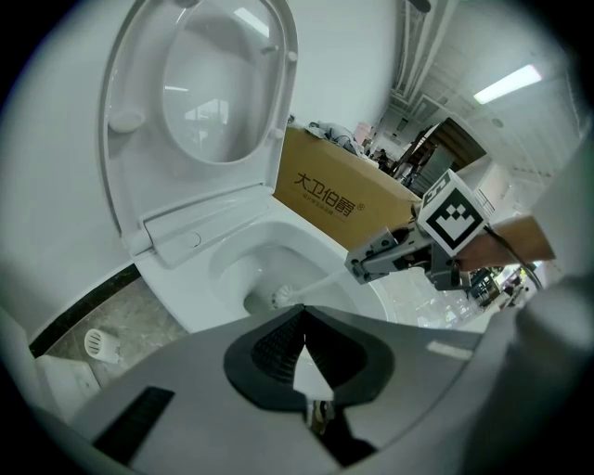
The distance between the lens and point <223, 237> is 0.252 m.
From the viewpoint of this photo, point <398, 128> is 3.158 m away.
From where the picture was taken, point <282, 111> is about 0.279 m away.
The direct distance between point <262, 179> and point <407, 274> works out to 1.794 m.
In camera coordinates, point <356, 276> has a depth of 0.253 m.
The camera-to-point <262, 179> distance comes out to 0.379 m.
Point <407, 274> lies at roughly 1.362 m from the camera.
